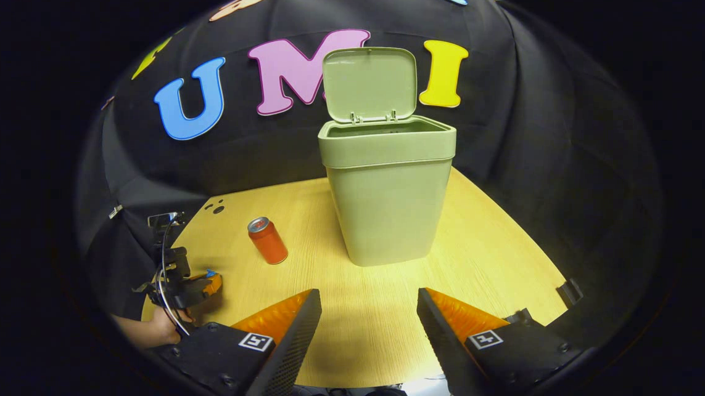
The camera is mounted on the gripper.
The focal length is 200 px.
depth order point column 375, row 100 vs the open-lidded garbage bin seen at column 390, row 191 - farther = point column 375, row 100
Euclidean distance point column 314, row 76 to the open-lidded garbage bin seen at column 390, row 191 (centimetres) = 45.9
point column 314, row 76-point column 294, row 167 closer to camera = point column 314, row 76
nearer to lens (point column 362, row 67 / point column 240, row 166) = point column 362, row 67
